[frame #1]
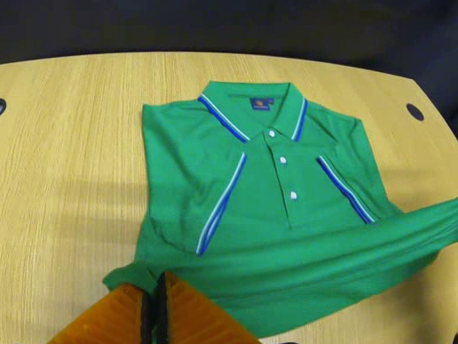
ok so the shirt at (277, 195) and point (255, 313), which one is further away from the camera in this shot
the shirt at (277, 195)
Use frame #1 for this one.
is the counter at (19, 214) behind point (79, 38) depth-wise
no
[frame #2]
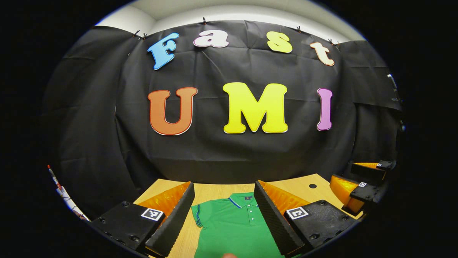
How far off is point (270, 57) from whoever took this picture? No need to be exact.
0.63 meters
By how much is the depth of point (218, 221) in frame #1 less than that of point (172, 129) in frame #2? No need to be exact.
0.34 meters
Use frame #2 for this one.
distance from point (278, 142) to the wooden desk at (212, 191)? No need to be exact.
0.46 meters
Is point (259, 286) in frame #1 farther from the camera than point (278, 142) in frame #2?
no
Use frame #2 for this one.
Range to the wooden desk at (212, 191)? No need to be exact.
0.57 meters
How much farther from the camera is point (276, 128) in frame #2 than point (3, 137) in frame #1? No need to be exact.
0.33 meters
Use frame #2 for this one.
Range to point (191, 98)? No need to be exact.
0.64 meters
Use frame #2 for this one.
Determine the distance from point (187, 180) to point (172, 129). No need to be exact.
0.35 meters
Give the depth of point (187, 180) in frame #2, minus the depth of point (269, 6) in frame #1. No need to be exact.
0.24 meters
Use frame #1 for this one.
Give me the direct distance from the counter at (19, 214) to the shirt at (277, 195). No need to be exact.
0.30 meters
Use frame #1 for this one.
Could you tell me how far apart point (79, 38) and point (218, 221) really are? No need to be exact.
0.40 meters
